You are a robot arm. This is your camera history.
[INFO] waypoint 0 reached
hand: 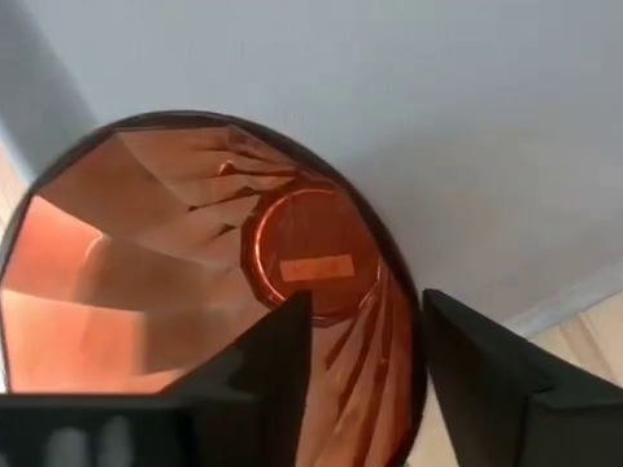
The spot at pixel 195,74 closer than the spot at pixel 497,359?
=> no
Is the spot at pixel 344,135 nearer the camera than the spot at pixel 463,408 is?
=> no
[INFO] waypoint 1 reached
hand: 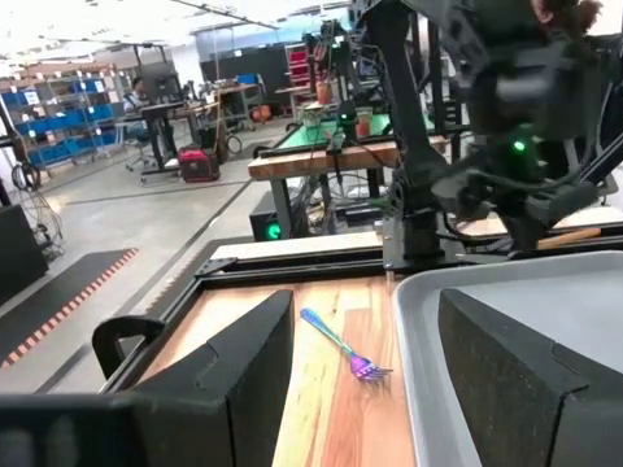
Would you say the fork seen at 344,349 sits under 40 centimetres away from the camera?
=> no
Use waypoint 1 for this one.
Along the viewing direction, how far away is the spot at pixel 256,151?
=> 196.0 centimetres
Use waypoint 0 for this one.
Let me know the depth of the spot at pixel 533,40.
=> 16.3 centimetres
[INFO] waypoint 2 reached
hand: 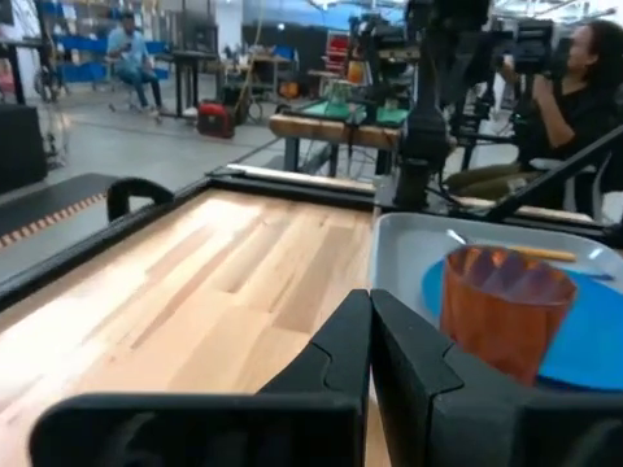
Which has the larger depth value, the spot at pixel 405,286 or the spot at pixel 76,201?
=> the spot at pixel 76,201
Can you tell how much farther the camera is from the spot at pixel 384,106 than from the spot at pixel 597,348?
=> 162.1 centimetres
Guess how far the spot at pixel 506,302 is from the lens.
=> 26.1 centimetres
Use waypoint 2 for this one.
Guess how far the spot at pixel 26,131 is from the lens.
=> 312.4 centimetres
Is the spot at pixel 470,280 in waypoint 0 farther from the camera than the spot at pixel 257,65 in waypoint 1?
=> no
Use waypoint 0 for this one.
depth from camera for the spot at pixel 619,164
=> 16.1 centimetres
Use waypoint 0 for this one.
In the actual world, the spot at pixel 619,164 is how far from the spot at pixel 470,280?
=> 7.5 centimetres
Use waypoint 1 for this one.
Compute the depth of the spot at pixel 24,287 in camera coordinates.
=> 309.6 centimetres
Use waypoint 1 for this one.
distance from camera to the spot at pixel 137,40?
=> 515.1 centimetres
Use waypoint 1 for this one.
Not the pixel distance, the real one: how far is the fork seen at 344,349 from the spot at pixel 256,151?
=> 156.8 centimetres
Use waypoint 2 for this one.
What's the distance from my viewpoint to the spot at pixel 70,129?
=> 486.2 centimetres
